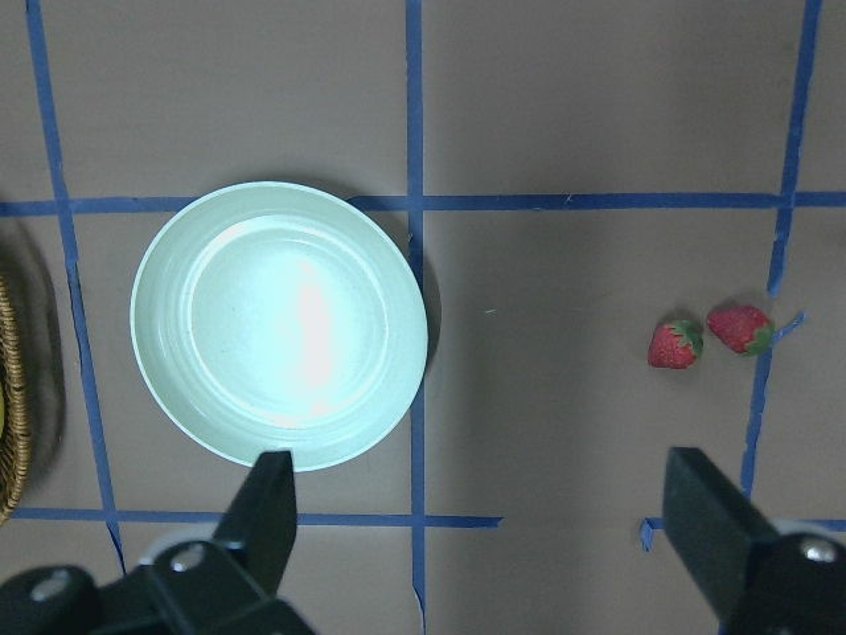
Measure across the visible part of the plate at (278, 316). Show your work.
Physical size ≈ 19.5 cm
Edges: (131, 309), (425, 340)
Size in pixels = √((425 - 131)² + (340 - 309)²) = 296 px
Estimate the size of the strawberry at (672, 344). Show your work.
Physical size ≈ 3.1 cm
Edges: (651, 344), (702, 344)
Size in pixels = 702 - 651 = 51 px
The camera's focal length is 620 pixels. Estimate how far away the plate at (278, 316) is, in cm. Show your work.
Depth = focal length · physical size / size in pixels = 620 · 19.5 / 296 = 40.8 cm
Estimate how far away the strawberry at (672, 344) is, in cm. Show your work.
Depth = focal length · physical size / size in pixels = 620 · 3.1 / 51 = 37.7 cm
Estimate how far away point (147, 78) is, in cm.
39.2
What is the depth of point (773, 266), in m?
0.406
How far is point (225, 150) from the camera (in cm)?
40.1
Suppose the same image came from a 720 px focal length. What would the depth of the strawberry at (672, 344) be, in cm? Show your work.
Depth = focal length · physical size / size in pixels = 720 · 3.1 / 51 = 43.8 cm
